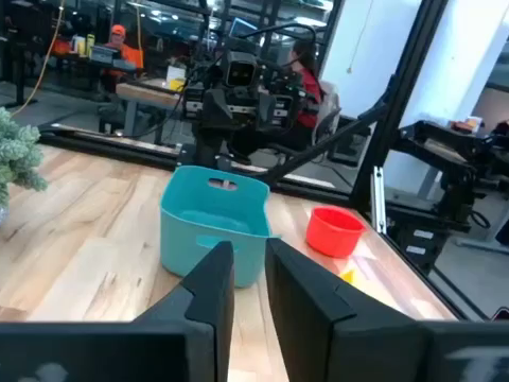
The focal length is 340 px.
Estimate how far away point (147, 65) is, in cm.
335.2
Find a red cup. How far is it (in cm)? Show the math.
Location: (336, 228)
Endpoints: (310, 219), (357, 243)
Span in the image = √((357 - 310)² + (243 - 219)²) = 53 px
Real span ≈ 7.7 cm
Distance from the camera = focal length · real span / span in the image = 340 · 7.7 / 53 = 49.4 cm
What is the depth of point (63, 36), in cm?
330.6
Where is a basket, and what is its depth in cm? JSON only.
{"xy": [214, 200], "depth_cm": 56.0}
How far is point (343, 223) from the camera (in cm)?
57.7
